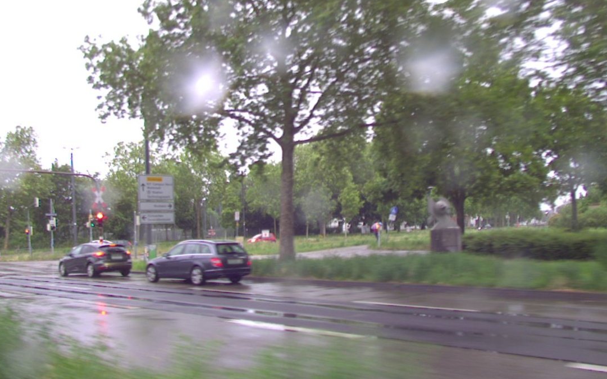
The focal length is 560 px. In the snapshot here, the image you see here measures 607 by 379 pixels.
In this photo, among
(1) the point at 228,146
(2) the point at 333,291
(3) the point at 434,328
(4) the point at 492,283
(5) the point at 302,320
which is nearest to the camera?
(3) the point at 434,328

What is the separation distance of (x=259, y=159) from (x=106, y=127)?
6490 millimetres

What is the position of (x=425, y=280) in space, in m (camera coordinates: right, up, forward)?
(3.58, -2.60, 16.33)

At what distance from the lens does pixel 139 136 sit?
2697 cm

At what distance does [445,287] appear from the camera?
15.5 metres

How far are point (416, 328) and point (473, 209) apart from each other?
35.8 m

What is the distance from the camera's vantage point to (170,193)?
30.8 meters

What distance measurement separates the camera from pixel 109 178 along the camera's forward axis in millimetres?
65220

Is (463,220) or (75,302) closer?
(75,302)

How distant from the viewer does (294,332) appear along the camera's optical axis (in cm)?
2209

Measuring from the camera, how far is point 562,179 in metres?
38.1

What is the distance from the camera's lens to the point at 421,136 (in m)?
23.6

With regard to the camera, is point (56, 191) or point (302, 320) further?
point (56, 191)

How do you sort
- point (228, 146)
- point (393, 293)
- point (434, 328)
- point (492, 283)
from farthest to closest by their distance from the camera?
point (228, 146)
point (393, 293)
point (492, 283)
point (434, 328)

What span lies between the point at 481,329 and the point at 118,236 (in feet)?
230

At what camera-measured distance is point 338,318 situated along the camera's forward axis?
438 inches

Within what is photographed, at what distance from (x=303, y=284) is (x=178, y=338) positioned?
14.2 metres

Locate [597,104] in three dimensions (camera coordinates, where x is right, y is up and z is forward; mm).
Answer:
(9188, 2549, 17951)

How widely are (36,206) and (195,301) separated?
55376 millimetres

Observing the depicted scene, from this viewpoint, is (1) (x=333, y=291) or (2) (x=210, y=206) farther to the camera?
(2) (x=210, y=206)

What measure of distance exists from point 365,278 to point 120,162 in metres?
53.0

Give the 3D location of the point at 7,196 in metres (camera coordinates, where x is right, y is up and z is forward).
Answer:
(-33.30, -0.83, 62.55)

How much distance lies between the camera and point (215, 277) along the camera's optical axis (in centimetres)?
1753
